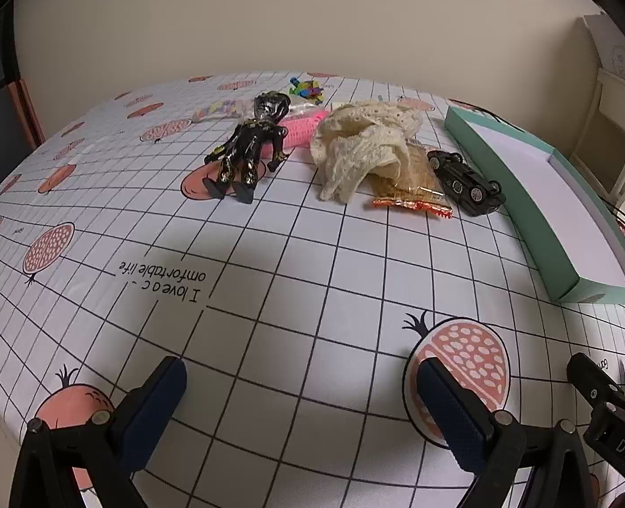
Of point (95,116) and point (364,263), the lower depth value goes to point (364,263).
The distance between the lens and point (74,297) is one hundred twenty-eight millimetres.
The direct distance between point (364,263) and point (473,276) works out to seventy-two millimetres.
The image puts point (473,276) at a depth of one hundred forty-nine millimetres.
